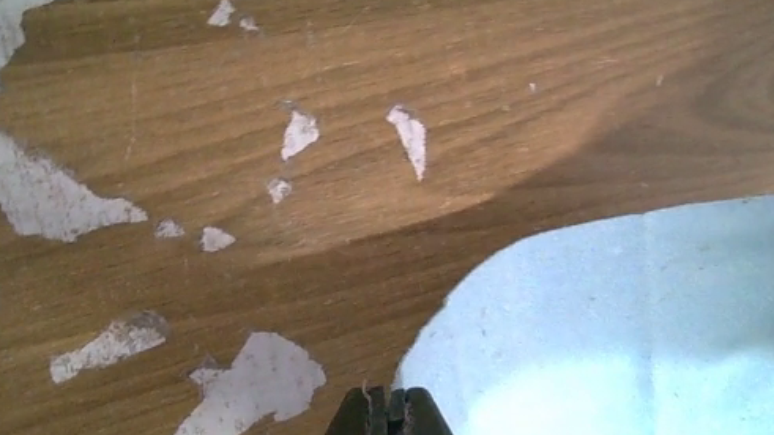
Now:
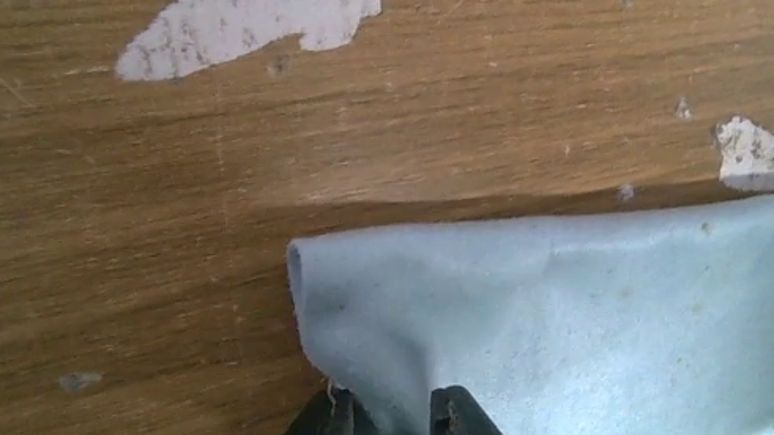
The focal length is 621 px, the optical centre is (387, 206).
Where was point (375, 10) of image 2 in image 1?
[322, 382]
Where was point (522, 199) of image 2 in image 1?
out of view
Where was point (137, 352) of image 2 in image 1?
out of view
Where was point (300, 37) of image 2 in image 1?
[273, 414]
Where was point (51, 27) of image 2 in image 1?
out of view
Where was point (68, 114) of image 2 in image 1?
out of view
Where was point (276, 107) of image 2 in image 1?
out of view
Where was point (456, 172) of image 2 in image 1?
out of view
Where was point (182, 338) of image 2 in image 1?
out of view
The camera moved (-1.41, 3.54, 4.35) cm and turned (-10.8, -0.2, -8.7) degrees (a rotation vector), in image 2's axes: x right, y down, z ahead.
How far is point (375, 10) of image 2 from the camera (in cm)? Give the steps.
Match in image 1: (322, 382)
Lens distortion: small
With the camera's turn undone = (322, 382) rotated by (10.8, 0.2, 8.7) degrees = (310, 250)
Shift in y = 250 - 10 = 240 px
Pixels from centre = 250 - 206 = 44 px
Depth = (focal length * move down - pixels from centre * move ahead) / shift = (621 * 3.54 - 44 * 4.35) / 240 = (2198.34 - 191.4) / 240 = 2006.94 / 240 = 8.4 cm
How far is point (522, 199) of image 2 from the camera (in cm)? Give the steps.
Match in image 1: out of view, so can't triangulate
Depth by eye: about 9.9 cm
